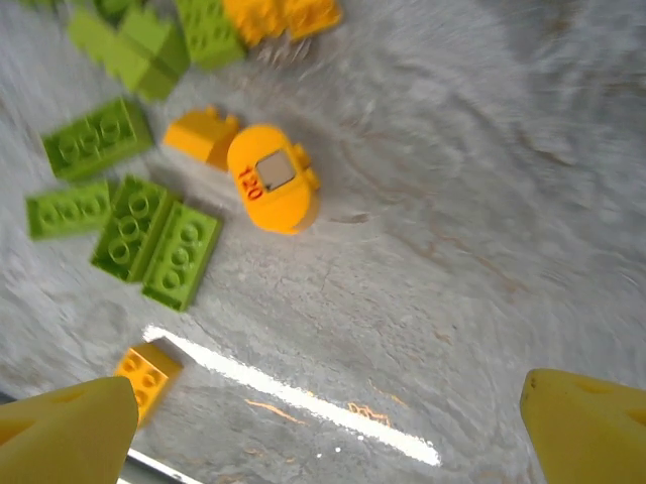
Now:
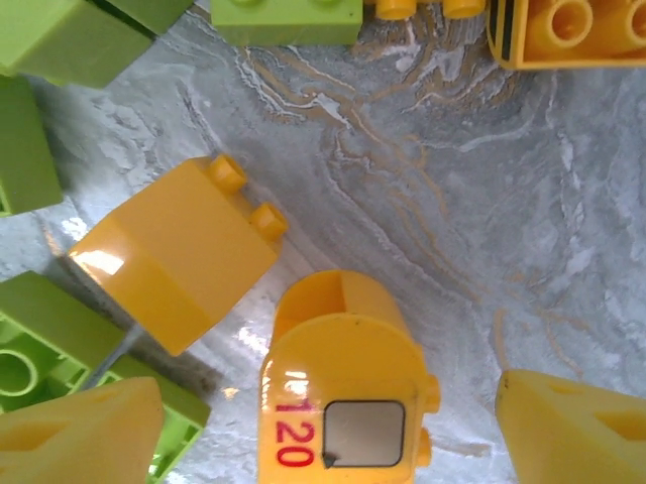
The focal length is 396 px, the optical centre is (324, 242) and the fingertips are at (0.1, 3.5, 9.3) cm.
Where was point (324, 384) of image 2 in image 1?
[251, 156]
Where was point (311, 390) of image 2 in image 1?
[248, 161]
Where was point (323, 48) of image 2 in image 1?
[237, 64]
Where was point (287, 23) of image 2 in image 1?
[215, 52]
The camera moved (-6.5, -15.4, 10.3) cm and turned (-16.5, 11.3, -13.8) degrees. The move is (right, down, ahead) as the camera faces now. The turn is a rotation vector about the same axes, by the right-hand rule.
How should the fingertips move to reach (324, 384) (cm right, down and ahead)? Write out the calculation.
Same point in image 1: (251, 156)
Lens distortion: small
Without the rotation = (251, 156) rotated by (16.5, -11.3, 13.8) degrees = (194, -13)
Parallax in y = -13 - 384 = -397 px
Pixels from centre = -13 - 242 = -255 px
Depth = (focal length * move down - pixels from centre * move ahead) / parallax = (396 * (-15.4) - (-255) * 10.3) / (-397) = (-6098.4 - (-2626.5)) / (-397) = -3471.9 / (-397) = 8.7 cm
Right of the camera = (x - centre x) * depth / focal length = (324 - 324) * 8.7 / 396 = 0.0 cm
Down from the camera = (y - centre y) * depth / focal length = (384 - 242) * 8.7 / 396 = 3.1 cm
Offset = (right, down, depth) - fingertips = (0.0, 3.1, 8.7) - (0.1, 3.5, 9.3) = (-0.1, -0.4, -0.6) cm
Between the fingers? yes
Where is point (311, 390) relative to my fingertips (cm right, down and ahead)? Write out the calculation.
Same point in image 1: (248, 161)
Lens distortion: small
Without the rotation = (248, 161) rotated by (16.5, -11.3, 13.8) degrees = (190, -8)
Parallax in y = -8 - 390 = -398 px
Pixels from centre = -8 - 242 = -250 px
Depth = (focal length * move down - pixels from centre * move ahead) / parallax = (396 * (-15.4) - (-250) * 10.3) / (-398) = (-6098.4 - (-2575)) / (-398) = -3523.4 / (-398) = 8.9 cm
Right of the camera = (x - centre x) * depth / focal length = (311 - 324) * 8.9 / 396 = -0.3 cm
Down from the camera = (y - centre y) * depth / focal length = (390 - 242) * 8.9 / 396 = 3.3 cm
Offset = (right, down, depth) - fingertips = (-0.3, 3.3, 8.9) - (0.1, 3.5, 9.3) = (-0.4, -0.2, -0.4) cm
Between the fingers? yes
